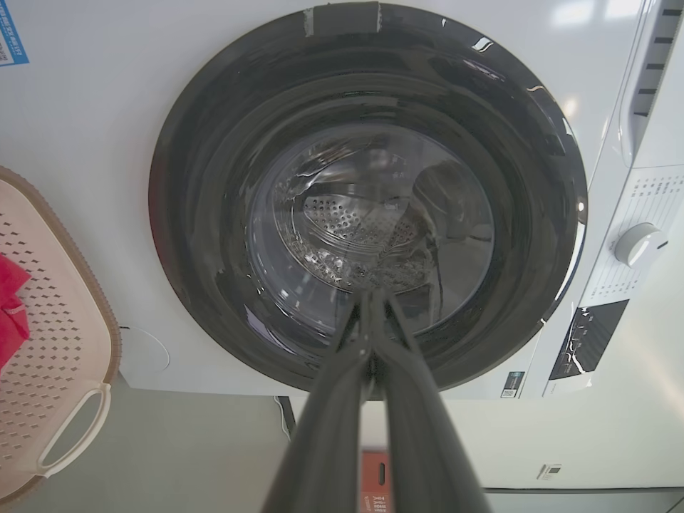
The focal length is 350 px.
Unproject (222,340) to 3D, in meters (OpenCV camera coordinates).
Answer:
(-0.165, 0.117, 0.502)

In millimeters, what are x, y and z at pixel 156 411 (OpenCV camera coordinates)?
(-409, 344, 792)

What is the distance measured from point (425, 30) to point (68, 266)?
471 mm

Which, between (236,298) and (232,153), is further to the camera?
(236,298)

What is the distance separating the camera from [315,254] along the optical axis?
50.4 centimetres

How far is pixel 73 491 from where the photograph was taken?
574 mm

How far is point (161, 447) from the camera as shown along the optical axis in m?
0.80

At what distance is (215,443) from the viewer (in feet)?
3.37

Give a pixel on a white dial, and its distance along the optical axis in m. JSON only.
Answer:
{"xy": [640, 243], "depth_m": 0.398}

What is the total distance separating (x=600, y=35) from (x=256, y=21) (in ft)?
1.09

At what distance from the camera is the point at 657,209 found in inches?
15.51

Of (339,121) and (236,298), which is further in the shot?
(236,298)

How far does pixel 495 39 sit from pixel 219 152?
0.30 metres

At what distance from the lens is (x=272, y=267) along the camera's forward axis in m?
0.50

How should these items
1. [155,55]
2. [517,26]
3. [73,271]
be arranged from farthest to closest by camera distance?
1. [73,271]
2. [155,55]
3. [517,26]

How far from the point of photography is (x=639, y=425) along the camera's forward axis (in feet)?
2.29

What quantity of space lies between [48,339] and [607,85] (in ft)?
2.40

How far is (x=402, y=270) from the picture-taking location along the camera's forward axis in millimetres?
488
